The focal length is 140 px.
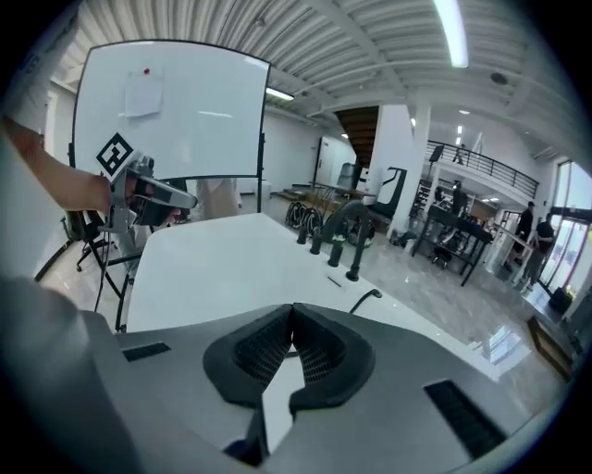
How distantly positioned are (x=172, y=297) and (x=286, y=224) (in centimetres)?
217.6

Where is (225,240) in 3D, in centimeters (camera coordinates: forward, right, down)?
(66.8, -34.9, 3.2)

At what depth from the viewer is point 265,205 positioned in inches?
141.61

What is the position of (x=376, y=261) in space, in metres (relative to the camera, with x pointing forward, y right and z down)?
(1.702, 1.093, 0.369)

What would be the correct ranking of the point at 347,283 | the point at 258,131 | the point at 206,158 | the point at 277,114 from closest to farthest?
the point at 347,283 < the point at 206,158 < the point at 258,131 < the point at 277,114

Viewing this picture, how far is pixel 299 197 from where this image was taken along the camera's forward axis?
4200mm

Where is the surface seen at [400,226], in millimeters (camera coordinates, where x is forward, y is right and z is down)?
(2155, 1911, -135)

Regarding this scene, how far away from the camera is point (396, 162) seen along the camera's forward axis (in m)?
2.954

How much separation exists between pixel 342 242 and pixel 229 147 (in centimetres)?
173.5

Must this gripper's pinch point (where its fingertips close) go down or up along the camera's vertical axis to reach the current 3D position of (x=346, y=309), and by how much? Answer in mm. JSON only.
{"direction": "down", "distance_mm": 185}

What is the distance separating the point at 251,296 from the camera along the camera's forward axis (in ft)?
1.315

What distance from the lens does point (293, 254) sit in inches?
24.97

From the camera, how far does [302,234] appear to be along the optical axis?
670 millimetres

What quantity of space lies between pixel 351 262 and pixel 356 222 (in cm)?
65.2

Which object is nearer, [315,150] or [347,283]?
[347,283]

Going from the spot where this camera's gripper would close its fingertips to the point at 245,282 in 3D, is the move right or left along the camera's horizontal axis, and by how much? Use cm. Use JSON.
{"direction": "left", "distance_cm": 15.8}

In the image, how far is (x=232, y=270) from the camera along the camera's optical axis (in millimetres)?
488

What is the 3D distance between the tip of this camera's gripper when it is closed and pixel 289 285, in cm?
38.1

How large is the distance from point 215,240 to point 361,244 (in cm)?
65.6

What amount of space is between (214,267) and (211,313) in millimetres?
204

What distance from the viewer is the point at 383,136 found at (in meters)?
2.400

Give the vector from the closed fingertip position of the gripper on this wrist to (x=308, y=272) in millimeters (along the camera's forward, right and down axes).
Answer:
(432, 63, 99)

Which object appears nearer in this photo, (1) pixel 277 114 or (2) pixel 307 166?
(1) pixel 277 114

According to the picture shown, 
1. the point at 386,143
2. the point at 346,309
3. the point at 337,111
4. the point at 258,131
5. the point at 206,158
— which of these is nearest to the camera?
the point at 346,309

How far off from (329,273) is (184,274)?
551mm

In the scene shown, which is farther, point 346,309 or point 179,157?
point 179,157

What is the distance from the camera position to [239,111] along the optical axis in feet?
2.316
